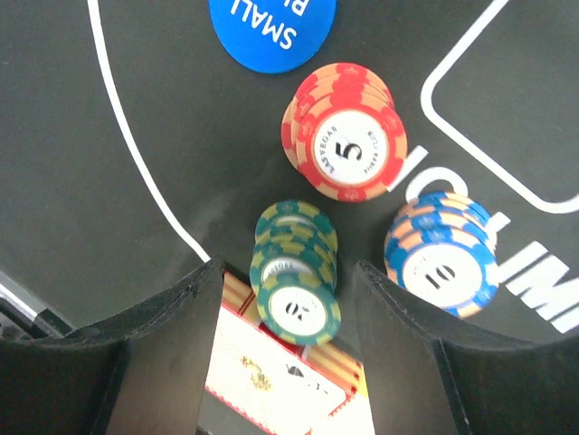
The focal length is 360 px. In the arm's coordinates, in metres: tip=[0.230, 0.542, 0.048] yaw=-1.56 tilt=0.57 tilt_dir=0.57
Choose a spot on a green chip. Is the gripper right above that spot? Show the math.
Green chip: at (298, 308)
Where the gripper would land: (289, 263)
Error right in the image: about 0.005 m
Error up in the image: about -0.022 m
Image right, in the arm's axes = (cos(yaw), sin(yaw)) = (cos(-1.56), sin(-1.56)) = (0.011, -1.000)
Image up, in the arm's axes = (-sin(yaw), cos(yaw)) = (1.000, 0.011)
Move = error right * image right + error up * image up = 0.005 * (0.011, -1.000) + (-0.022) * (1.000, 0.011) = (-0.022, -0.005) m
New position = tip + move = (0.230, 0.542) + (-0.022, -0.005) = (0.208, 0.537) m
Length of the move = sqrt((-0.022)^2 + (-0.005)^2) = 0.023 m
Lined up (within 0.02 m)? 0.023 >= 0.02, so no
